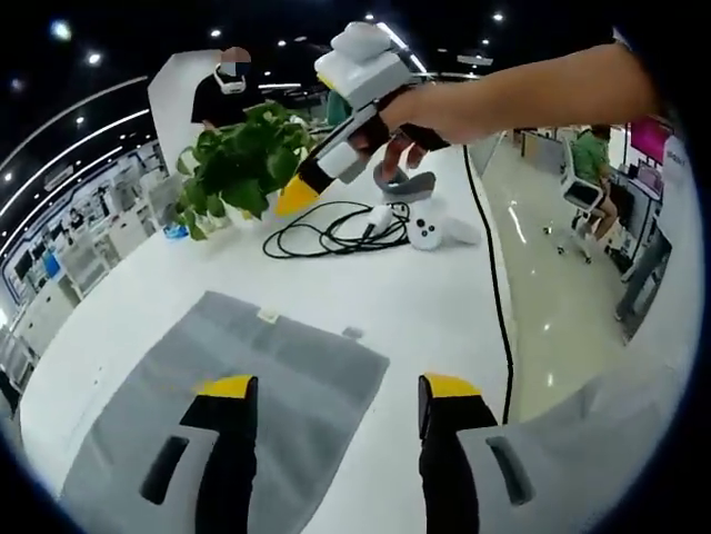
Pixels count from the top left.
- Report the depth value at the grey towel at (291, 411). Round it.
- around 21 cm
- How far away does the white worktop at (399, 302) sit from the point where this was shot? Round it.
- around 31 cm
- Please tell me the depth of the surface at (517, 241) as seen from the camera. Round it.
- around 178 cm
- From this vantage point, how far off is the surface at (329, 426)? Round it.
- around 19 cm
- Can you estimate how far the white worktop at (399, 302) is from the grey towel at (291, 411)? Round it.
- around 19 cm
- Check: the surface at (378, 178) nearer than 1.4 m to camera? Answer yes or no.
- yes
